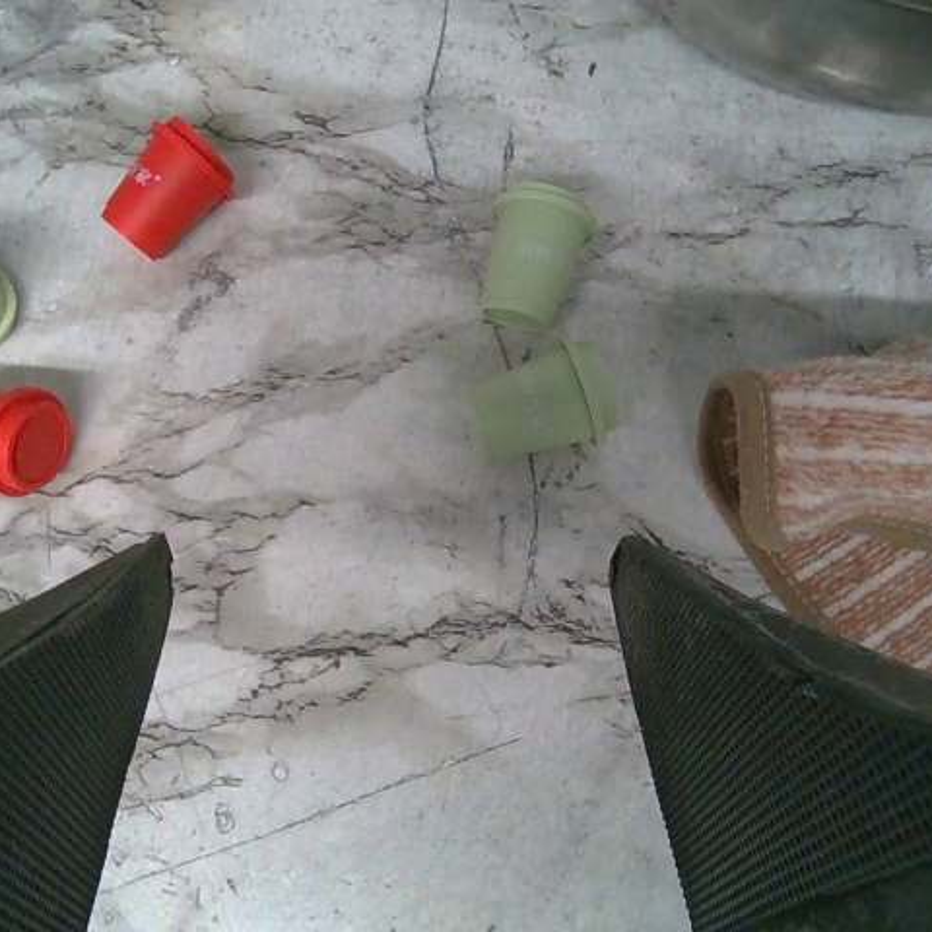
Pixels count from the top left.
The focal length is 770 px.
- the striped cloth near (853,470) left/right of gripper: right
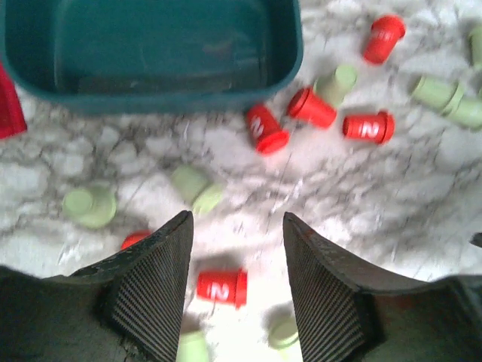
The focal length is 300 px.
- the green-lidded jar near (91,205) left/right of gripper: left
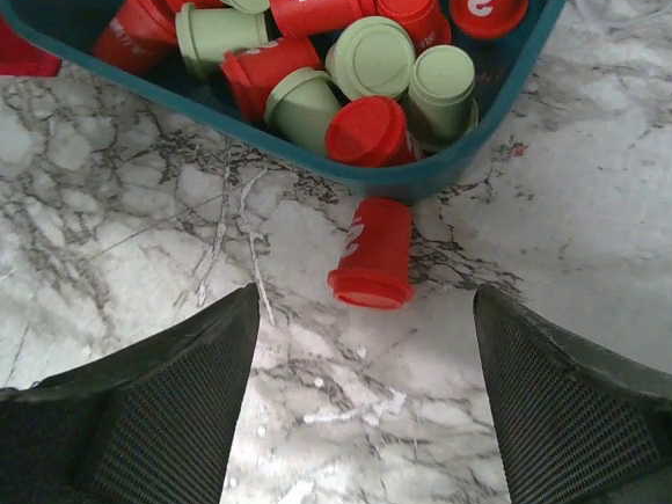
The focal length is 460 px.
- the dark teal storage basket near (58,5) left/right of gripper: left
